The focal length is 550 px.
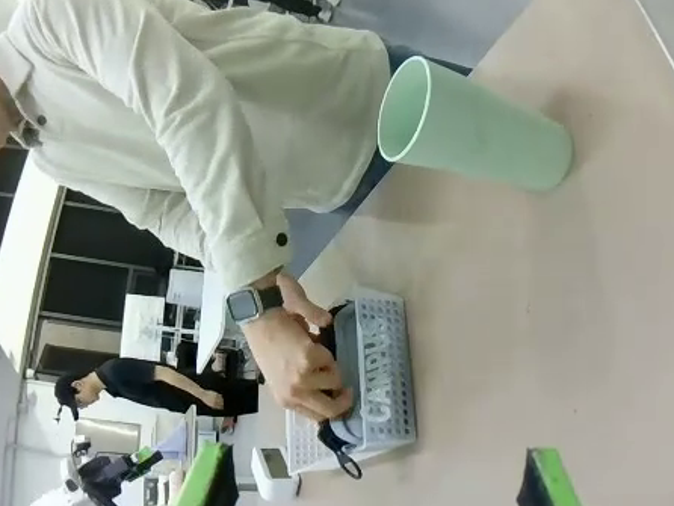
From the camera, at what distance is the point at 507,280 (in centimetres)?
48.4

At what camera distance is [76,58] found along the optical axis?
0.596 m

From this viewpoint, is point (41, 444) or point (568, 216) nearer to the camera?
point (568, 216)

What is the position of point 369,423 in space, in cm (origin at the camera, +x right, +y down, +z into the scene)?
(3.4, 17.8, 55.7)

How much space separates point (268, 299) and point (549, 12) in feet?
1.372

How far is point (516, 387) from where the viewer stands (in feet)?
1.468

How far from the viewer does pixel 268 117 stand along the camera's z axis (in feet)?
2.423

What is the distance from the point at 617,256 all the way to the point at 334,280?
544 millimetres

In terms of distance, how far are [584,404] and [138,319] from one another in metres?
4.450

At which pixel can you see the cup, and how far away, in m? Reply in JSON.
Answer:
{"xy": [473, 130], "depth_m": 0.367}

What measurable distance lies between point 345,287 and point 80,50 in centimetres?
49.9

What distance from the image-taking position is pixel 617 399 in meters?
0.343

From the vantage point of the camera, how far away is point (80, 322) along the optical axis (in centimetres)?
481.9

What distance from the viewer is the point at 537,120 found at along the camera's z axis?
402mm

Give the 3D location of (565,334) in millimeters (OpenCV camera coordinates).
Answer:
(180, 62, 404)

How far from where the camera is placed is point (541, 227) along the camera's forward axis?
1.479 feet

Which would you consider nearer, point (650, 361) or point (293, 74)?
point (650, 361)

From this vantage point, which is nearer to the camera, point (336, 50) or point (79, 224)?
point (336, 50)
